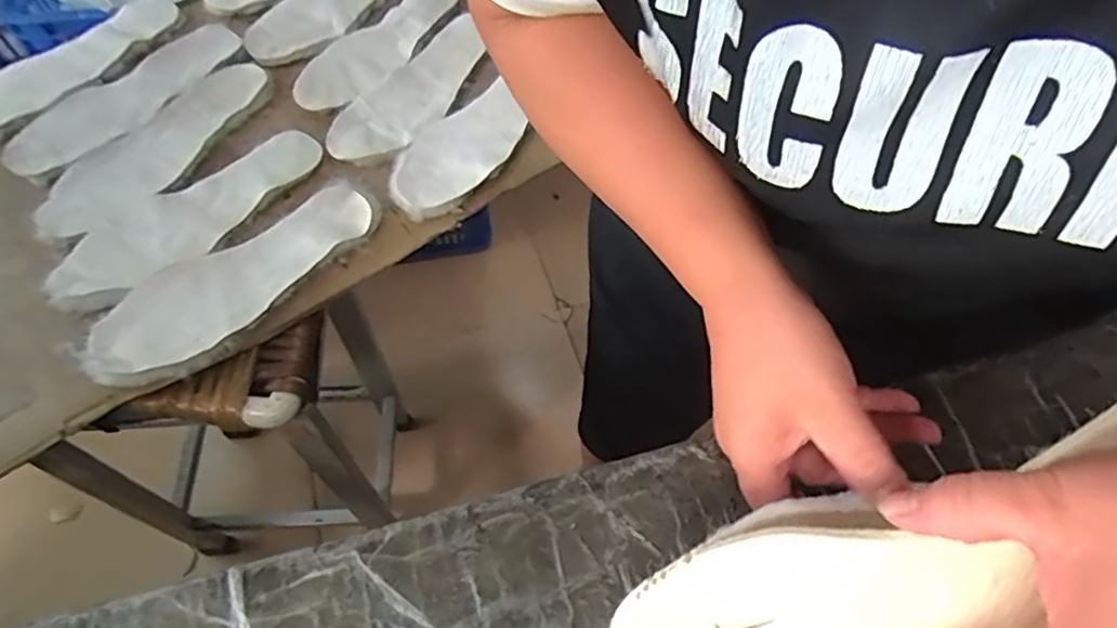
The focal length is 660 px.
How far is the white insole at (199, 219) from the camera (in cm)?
63.1
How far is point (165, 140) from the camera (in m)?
0.669
